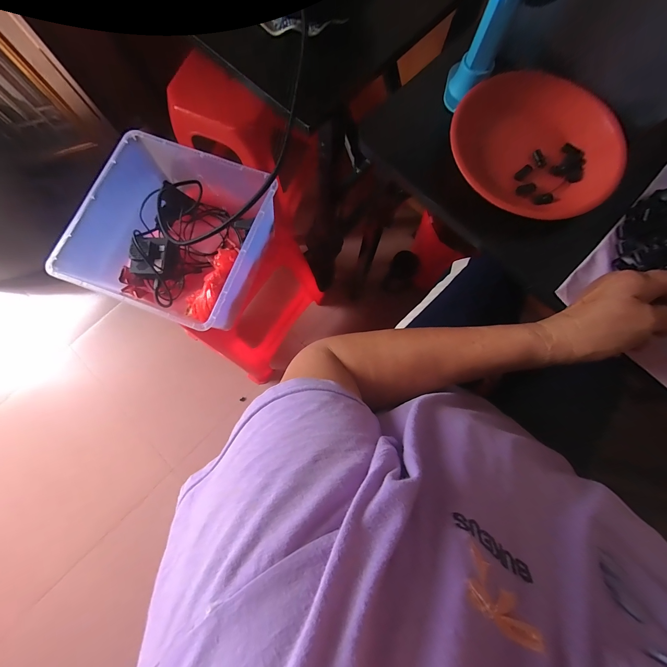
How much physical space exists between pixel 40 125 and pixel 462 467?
1.50m

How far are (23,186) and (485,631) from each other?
1567 mm

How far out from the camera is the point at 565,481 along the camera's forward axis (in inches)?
9.29

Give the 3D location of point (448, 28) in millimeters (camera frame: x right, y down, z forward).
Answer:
(207, -550, 530)

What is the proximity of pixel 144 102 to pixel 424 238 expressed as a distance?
0.99 metres

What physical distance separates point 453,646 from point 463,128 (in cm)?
43.8

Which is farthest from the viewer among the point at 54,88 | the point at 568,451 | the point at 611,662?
the point at 54,88

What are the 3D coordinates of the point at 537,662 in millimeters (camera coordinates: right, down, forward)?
(80, 129, 115)

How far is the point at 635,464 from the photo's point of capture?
59.7 cm

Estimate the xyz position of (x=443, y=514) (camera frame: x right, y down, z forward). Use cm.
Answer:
(5.6, 9.2, 14.9)

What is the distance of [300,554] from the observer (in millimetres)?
114

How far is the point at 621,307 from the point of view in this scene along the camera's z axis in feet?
0.80

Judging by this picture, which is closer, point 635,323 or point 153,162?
point 635,323

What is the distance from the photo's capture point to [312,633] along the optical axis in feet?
0.30

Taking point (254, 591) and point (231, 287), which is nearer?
point (254, 591)

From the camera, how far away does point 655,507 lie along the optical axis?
60.6cm

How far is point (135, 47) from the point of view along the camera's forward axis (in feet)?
2.63

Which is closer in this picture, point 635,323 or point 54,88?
point 635,323

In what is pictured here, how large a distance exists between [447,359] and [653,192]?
315mm

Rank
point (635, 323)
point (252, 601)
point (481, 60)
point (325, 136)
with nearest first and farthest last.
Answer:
point (252, 601) < point (635, 323) < point (481, 60) < point (325, 136)

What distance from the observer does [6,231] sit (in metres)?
1.01

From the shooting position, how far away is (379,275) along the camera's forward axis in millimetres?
1248

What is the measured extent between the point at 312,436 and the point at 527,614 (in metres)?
0.13
